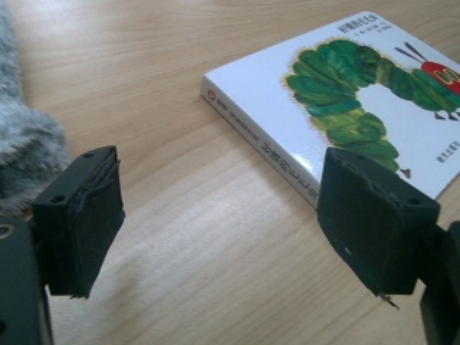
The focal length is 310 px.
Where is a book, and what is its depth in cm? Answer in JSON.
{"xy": [350, 88], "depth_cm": 18.9}
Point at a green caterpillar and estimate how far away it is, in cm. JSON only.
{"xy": [344, 66], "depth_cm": 20.2}
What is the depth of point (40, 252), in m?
0.070
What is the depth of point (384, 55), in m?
0.219
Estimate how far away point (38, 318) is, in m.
0.049
